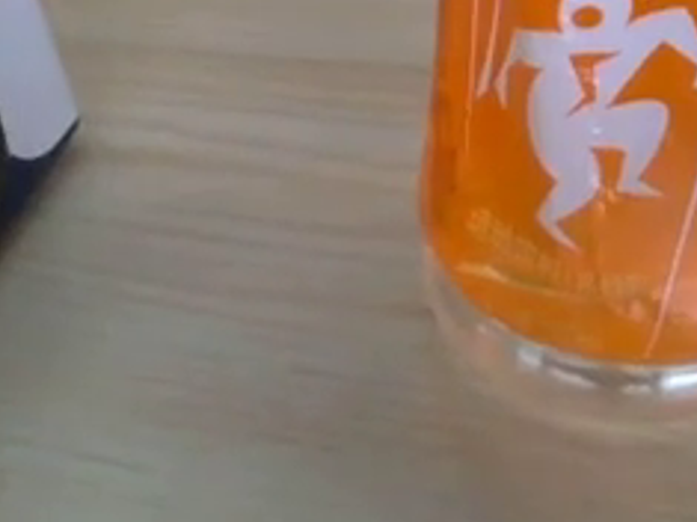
How far do you reckon pixel (146, 78) is from pixel (437, 419)?
(A) 71 millimetres
(B) 139 millimetres
(C) 36 millimetres
(D) 272 millimetres
(B)
Is pixel (449, 327) less than 300 millimetres out from the lens?
(A) No
(B) Yes
(B)
What's the range from the camera to pixel (301, 226)?
(A) 221 millimetres
(B) 377 millimetres
(C) 1098 millimetres
(D) 643 millimetres
(A)
how much deeper in the frame is pixel (146, 78) than pixel (318, 434)
(A) 56 millimetres
(B) 88 millimetres
(B)
Distance, pixel (301, 226) to pixel (523, 473)?
(A) 24 millimetres
(B) 43 millimetres
(C) 77 millimetres
(C)
What's the depth of pixel (523, 473) in this frame?
(A) 457 millimetres
(B) 106 millimetres
(C) 173 millimetres
(D) 281 millimetres
(C)
So how far away from us is pixel (304, 505) in this picture?
(A) 172 millimetres
(B) 371 millimetres
(A)
